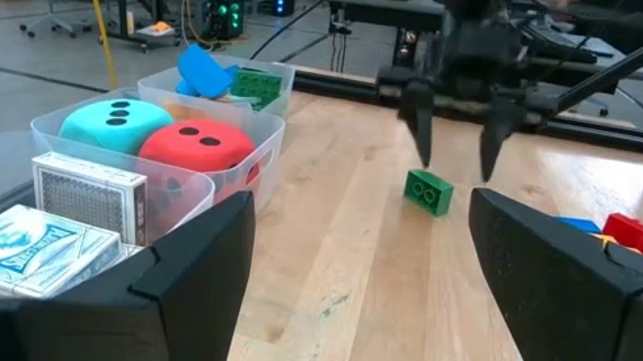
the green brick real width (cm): 5.3
